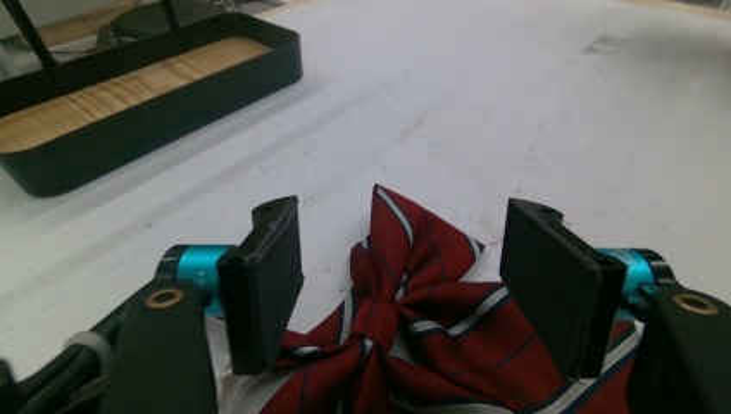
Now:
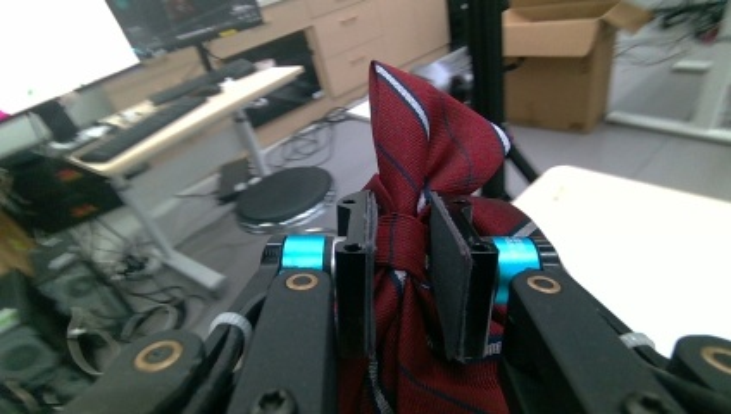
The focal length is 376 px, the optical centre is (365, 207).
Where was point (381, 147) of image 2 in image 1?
moved
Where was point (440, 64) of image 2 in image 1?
out of view
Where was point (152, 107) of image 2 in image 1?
out of view
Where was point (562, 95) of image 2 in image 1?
out of view
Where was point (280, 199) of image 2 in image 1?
[165, 20]
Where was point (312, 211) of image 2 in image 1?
hidden
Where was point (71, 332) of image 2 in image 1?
out of view
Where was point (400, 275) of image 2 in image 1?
moved
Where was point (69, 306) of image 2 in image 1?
out of view
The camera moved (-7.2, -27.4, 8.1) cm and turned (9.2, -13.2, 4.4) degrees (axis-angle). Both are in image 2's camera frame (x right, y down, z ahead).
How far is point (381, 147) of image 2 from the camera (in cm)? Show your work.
Match in image 1: it moved, so can't triangulate
Depth ≈ 11.6 cm
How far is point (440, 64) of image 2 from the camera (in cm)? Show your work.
Match in image 1: out of view, so can't triangulate
Depth ≈ 221.0 cm
